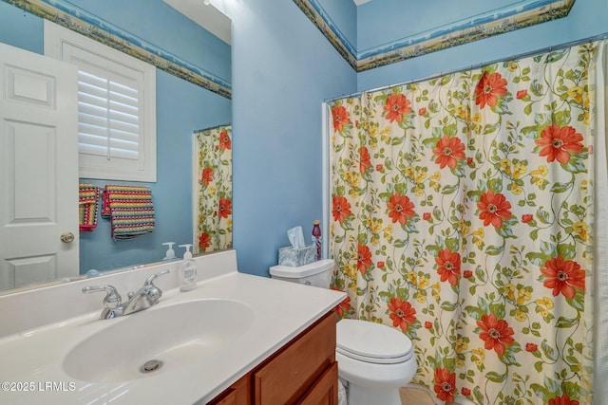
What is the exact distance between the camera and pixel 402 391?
5.09ft

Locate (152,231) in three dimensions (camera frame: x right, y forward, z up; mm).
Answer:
(-523, 871, -102)

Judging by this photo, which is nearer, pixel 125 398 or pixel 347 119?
pixel 125 398

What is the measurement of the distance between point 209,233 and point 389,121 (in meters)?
1.25

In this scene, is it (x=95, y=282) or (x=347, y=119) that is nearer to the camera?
(x=95, y=282)

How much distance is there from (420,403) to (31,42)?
222 cm

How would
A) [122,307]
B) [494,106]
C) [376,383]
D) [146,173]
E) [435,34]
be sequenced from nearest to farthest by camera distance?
[122,307], [146,173], [376,383], [494,106], [435,34]

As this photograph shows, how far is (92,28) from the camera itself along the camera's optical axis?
2.35 feet

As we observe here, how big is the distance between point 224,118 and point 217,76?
0.18 meters

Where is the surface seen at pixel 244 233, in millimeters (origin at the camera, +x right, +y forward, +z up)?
(-281, 1193, -148)

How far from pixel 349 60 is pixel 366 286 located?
1917 millimetres

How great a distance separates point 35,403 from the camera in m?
0.39

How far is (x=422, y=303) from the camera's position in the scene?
59.2 inches

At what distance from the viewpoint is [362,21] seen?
7.84 ft

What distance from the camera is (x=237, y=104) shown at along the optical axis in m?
1.16

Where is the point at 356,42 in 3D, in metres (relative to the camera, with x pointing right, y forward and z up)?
(0.50, 2.41, 1.53)

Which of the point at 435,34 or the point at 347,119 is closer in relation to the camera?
the point at 347,119

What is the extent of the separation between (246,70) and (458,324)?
5.82 feet

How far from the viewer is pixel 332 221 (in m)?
1.83

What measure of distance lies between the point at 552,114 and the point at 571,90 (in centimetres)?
12

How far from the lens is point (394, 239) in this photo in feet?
5.16

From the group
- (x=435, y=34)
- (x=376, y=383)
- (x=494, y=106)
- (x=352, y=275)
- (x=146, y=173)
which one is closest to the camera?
(x=146, y=173)

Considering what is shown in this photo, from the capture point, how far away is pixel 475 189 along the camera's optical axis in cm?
139
